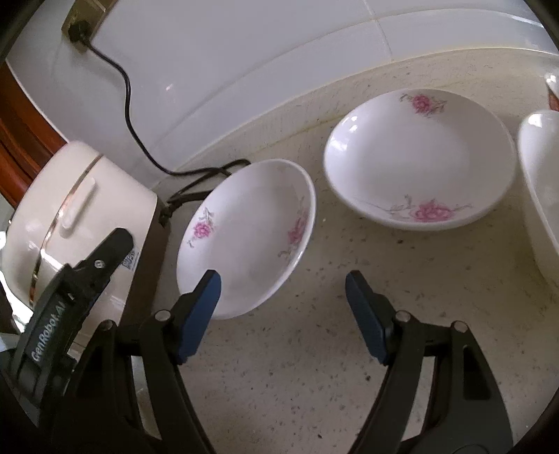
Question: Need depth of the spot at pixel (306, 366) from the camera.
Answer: 4.5 inches.

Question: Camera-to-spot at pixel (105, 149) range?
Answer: 10.9 inches.

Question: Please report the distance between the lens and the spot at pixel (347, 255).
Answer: 5.7 inches.

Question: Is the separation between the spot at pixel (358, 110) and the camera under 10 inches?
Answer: Yes.

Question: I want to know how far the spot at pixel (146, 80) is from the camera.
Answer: 7.4 inches.

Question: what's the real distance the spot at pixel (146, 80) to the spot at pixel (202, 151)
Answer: 5.4 inches.

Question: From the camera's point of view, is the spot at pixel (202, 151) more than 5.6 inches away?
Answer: Yes.

